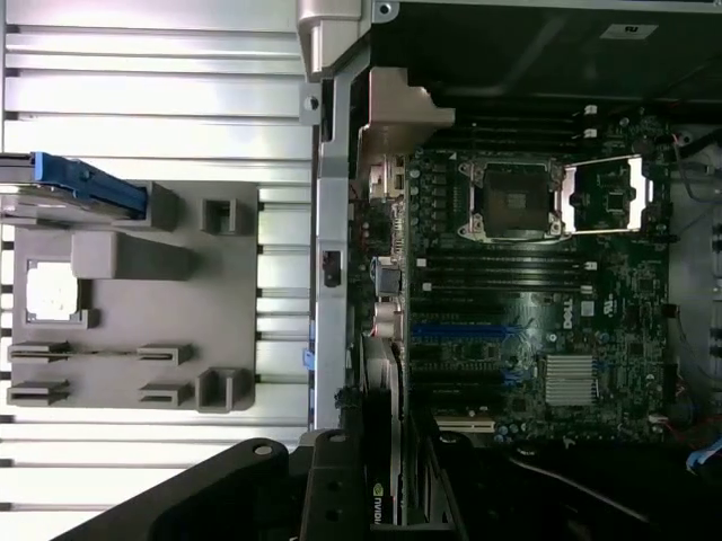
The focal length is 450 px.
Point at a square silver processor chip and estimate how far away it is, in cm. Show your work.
Pixel: (51, 290)
Edges: (52, 262), (52, 320)
Apparent size = 320 − 262 = 58 px
Actual size ≈ 5.1 cm
Distance = focal length × actual size ÷ apparent size = 450 × 5.1 ÷ 58 = 39.6 cm
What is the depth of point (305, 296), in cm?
40.7
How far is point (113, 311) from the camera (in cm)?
39.8
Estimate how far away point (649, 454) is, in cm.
38.3
